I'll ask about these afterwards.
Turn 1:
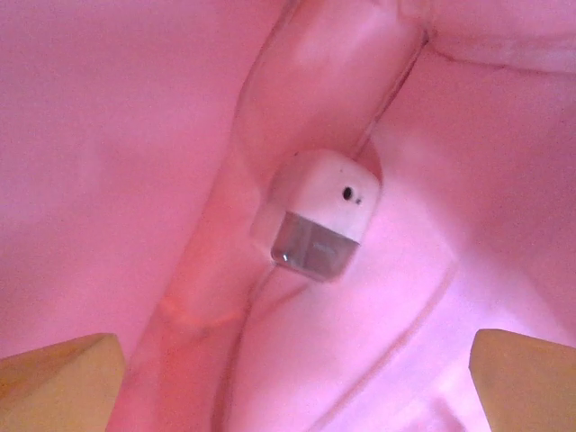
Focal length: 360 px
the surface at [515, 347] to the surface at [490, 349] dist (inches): 0.3
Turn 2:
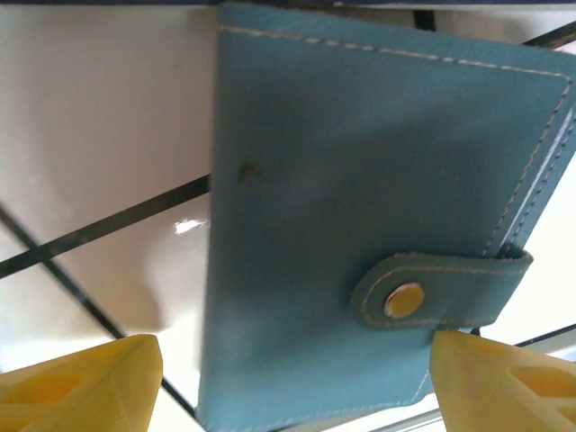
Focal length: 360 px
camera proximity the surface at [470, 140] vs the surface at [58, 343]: surface at [470, 140]
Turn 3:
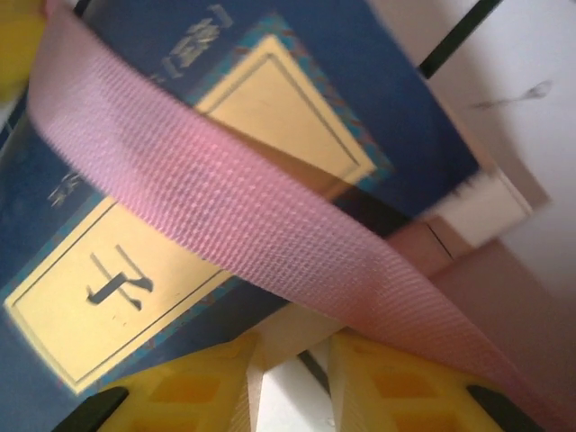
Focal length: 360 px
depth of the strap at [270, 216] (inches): 2.9
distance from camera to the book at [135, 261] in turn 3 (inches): 3.4
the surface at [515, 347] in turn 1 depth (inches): 3.0
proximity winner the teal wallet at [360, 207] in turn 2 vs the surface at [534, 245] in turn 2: teal wallet at [360, 207] in turn 2
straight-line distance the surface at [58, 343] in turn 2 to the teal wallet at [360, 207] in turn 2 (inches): 3.6
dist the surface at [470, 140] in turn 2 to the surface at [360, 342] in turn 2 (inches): 2.2
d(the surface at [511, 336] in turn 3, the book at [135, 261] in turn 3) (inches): 3.4
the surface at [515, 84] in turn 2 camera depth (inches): 2.6
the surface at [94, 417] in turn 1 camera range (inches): 3.2
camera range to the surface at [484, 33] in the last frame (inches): 2.9
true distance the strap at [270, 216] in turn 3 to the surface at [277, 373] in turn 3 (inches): 1.9
